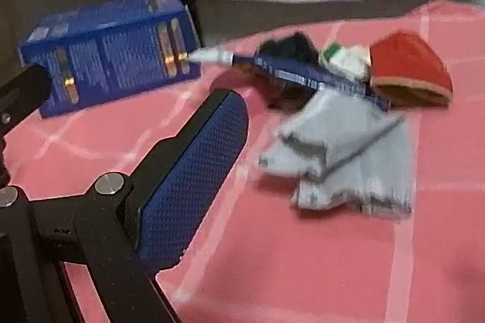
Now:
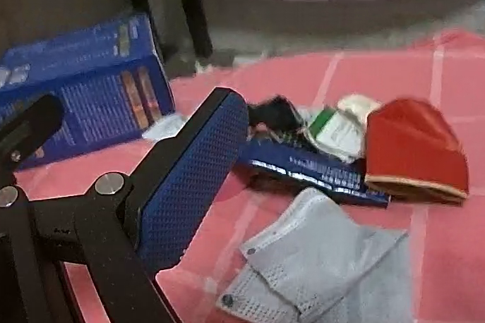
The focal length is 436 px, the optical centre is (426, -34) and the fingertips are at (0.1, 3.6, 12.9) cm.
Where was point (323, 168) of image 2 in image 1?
[335, 81]
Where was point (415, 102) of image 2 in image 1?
[409, 36]
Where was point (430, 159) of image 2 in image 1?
[423, 71]
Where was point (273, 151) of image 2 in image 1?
[294, 68]
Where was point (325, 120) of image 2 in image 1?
[335, 51]
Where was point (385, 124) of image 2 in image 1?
[384, 50]
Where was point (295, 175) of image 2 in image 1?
[312, 83]
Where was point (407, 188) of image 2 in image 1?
[403, 93]
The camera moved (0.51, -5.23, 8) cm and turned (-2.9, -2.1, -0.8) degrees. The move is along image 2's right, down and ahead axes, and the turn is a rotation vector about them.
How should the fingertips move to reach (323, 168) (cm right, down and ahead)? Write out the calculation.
In image 1: (335, 81)
Lens distortion: too large to triangulate
Estimated depth ≈ 23.6 cm
Right of the camera ≈ -6.1 cm
Down from the camera ≈ 12.1 cm
From the fingertips = (right, down, depth) - fingertips = (-6.1, 12.1, 23.6) - (0.1, 3.6, 12.9) = (-6.2, 8.5, 10.7) cm
Would the fingertips close on that exact spot? no
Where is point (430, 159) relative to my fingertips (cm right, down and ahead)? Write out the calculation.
In image 1: (423, 71)
Lens distortion: too large to triangulate
Estimated depth ≈ 24.5 cm
Right of the camera ≈ 0.3 cm
Down from the camera ≈ 11.7 cm
From the fingertips = (right, down, depth) - fingertips = (0.3, 11.7, 24.5) - (0.1, 3.6, 12.9) = (0.2, 8.1, 11.6) cm
Would the fingertips close on that exact spot? no
